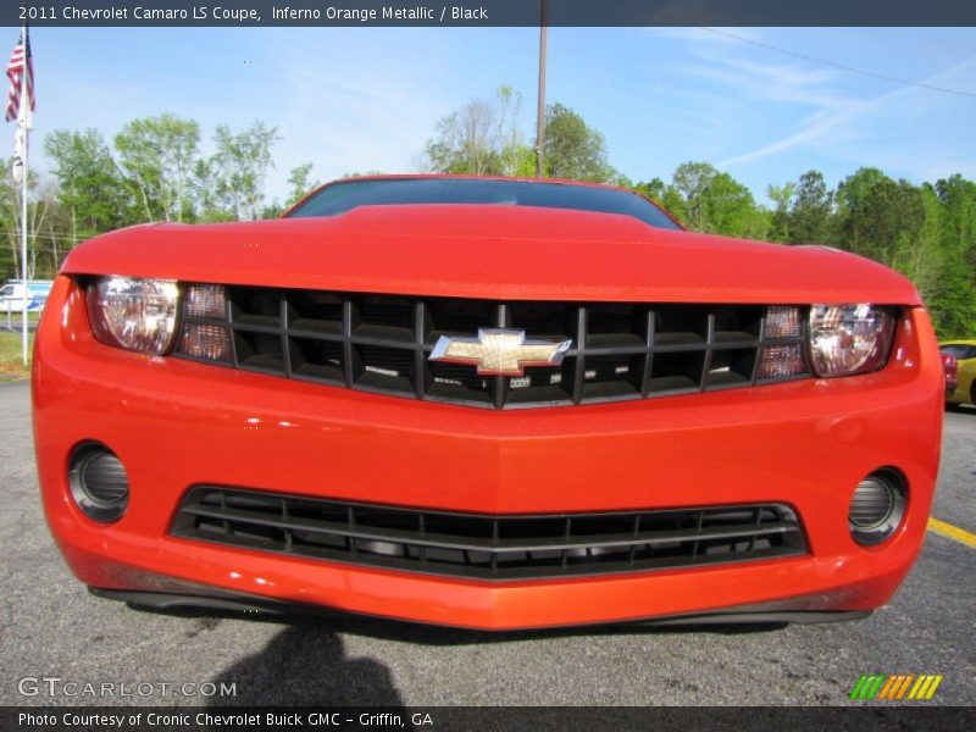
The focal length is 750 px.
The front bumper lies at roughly 1.37 metres from the camera.
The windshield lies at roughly 2.53 metres from the camera.
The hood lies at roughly 1.43 metres from the camera.
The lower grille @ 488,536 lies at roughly 1.46 metres from the camera.
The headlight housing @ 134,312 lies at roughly 1.57 metres from the camera.
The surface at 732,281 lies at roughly 1.50 metres from the camera.
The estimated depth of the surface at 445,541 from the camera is 1.43 metres.
